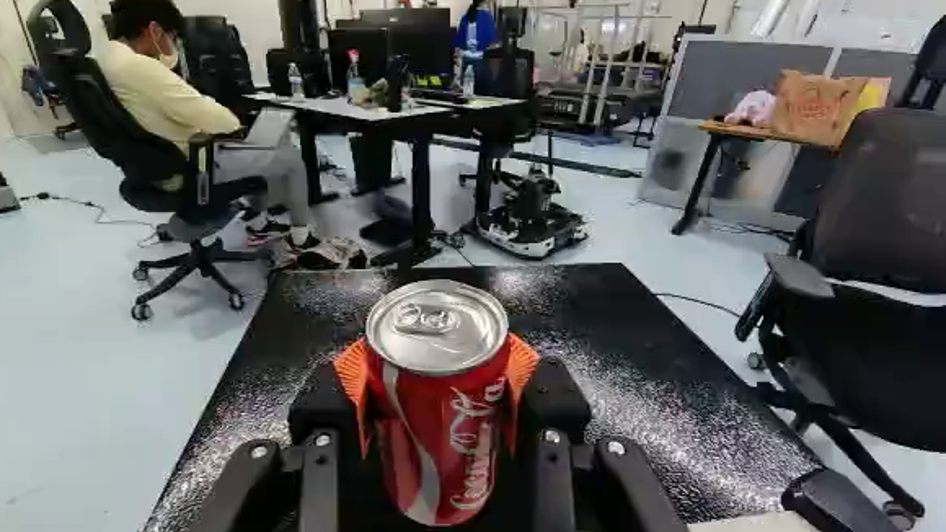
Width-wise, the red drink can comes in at 0.051 m.
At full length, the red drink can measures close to 0.113 m.
